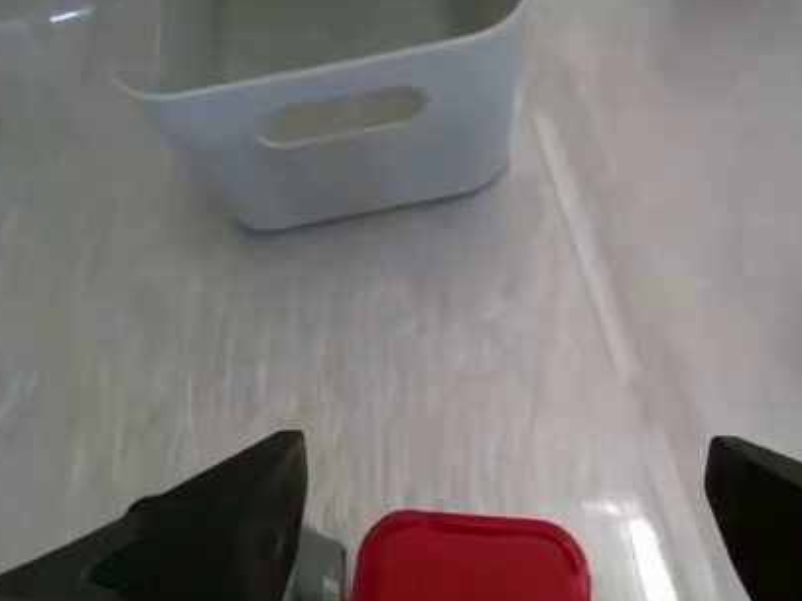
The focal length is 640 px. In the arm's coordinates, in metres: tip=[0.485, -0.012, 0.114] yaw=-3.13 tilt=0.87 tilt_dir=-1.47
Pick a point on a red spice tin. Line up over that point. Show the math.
Red spice tin: pixel (464, 598)
Spot straight below the gripper: (516, 508)
Error right in the picture ≈ -0.011 m
Error up in the picture ≈ -0.019 m
Picture right, in the arm's axes = (cos(yaw), sin(yaw)) = (cos(-3.13), sin(-3.13)) = (-1.000, -0.012)
Picture up, in the arm's axes = (-sin(yaw), cos(yaw)) = (0.012, -1.000)
Move = error right * picture right + error up * picture up = -0.011 * (-1.000, -0.012) + (-0.019) * (0.012, -1.000) = (0.011, 0.019) m
New position = tip + move = (0.485, -0.012) + (0.011, 0.019) = (0.496, 0.007) m
Length of the move = sqrt(0.011^2 + 0.019^2) = 0.022 m
Lined up to begin with (within 0.02 m)? 0.022 >= 0.02, so no
